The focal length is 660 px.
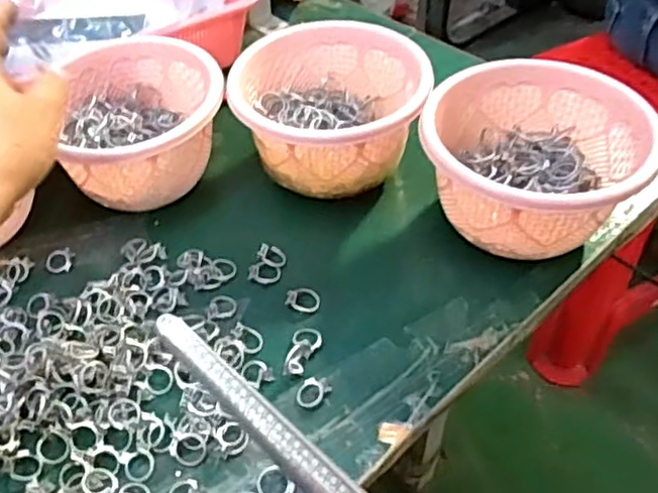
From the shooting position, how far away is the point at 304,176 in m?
0.494

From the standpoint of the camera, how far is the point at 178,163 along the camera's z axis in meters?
0.488

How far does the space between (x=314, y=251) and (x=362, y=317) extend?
0.068 meters

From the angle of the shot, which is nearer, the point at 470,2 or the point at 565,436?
the point at 565,436

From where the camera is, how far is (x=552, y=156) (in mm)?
494

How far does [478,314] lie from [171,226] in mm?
238

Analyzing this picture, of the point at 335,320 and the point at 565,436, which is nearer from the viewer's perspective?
the point at 335,320

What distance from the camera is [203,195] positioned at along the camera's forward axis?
534 mm

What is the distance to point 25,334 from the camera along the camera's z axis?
1.434ft

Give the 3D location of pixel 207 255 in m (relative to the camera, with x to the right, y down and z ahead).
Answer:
(-0.089, 0.007, 0.483)

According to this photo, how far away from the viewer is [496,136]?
517 millimetres

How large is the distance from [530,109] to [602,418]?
2.670 feet

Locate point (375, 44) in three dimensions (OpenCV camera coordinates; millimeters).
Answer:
(37, -162, 538)

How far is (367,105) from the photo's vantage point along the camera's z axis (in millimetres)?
548

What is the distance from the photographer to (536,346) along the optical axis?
120.6 cm

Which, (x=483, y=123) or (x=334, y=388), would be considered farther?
(x=483, y=123)

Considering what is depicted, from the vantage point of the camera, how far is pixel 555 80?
0.498 m

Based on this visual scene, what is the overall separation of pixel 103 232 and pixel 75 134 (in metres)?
0.080

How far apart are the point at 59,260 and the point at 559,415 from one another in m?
0.933

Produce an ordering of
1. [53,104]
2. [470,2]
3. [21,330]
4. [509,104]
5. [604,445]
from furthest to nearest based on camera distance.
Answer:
1. [470,2]
2. [604,445]
3. [509,104]
4. [21,330]
5. [53,104]

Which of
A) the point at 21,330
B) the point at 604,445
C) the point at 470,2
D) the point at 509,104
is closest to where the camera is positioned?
the point at 21,330

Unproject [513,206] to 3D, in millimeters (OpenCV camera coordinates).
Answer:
(113, -25, 423)

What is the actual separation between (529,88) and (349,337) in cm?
23.0
